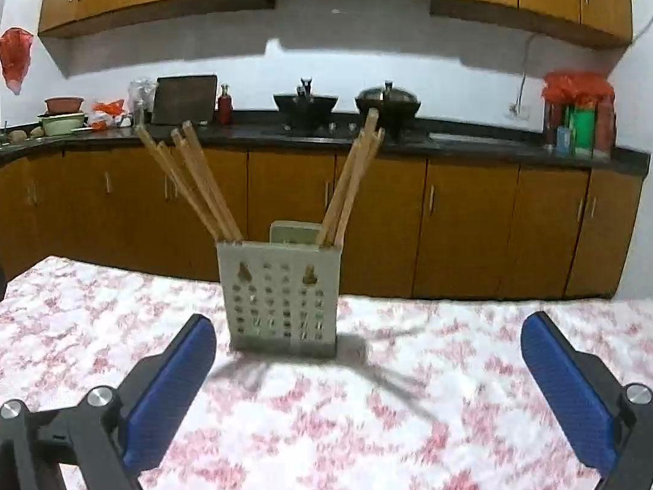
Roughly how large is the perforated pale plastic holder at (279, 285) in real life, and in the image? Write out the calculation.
True size ≈ 15.5 cm
Edge pixels: (273, 353), (280, 221)
Size in pixels = √((280 − 273)² + (353 − 221)²) = 132 px
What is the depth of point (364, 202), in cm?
157.5
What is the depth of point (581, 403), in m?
0.07
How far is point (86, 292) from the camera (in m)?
0.46
